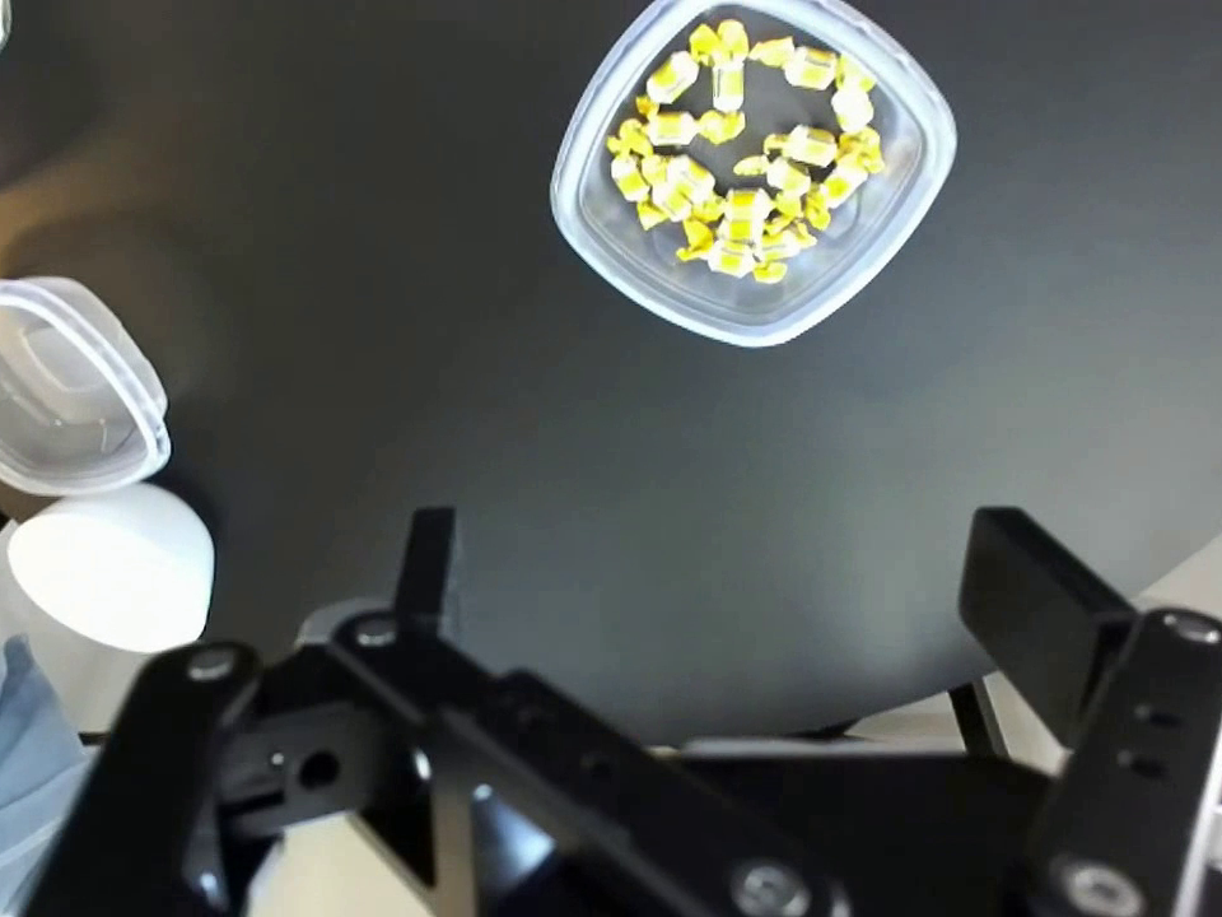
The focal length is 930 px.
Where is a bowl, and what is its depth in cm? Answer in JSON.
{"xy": [754, 326], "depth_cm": 55.2}
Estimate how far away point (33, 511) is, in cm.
81.7
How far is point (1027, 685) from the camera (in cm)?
14.0
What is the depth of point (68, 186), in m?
0.597
